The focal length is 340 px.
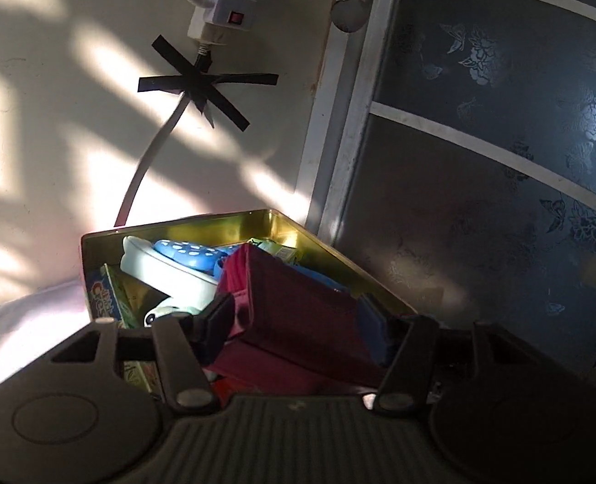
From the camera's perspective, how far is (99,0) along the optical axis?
25.0 cm

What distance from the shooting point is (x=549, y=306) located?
441mm

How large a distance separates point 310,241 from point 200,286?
215 mm

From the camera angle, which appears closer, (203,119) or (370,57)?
(203,119)

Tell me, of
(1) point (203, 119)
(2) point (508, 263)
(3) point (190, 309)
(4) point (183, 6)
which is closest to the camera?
(3) point (190, 309)

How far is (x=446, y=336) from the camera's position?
93 mm

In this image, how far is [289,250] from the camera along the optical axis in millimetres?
496

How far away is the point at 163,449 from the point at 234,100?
1.592 ft

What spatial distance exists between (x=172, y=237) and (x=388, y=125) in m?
0.405

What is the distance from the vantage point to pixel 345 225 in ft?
2.243

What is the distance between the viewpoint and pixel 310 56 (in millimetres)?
528

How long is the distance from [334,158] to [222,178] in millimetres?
227

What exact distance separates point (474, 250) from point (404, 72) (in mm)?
324

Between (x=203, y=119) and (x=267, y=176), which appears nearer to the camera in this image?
(x=203, y=119)

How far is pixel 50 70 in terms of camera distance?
25.3 centimetres

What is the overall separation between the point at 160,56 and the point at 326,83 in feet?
1.024

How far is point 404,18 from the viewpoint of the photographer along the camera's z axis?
479 millimetres

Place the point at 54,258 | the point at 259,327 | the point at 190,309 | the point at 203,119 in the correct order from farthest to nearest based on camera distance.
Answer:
the point at 203,119 → the point at 54,258 → the point at 190,309 → the point at 259,327

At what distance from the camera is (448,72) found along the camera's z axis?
1.518ft

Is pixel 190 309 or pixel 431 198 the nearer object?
pixel 190 309

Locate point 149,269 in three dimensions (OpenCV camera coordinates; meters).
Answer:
(-0.151, 0.029, 0.325)

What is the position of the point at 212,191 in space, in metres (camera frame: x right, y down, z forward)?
(-0.132, -0.077, 0.516)

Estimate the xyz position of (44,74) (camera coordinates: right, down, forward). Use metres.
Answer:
(-0.266, -0.170, 0.250)
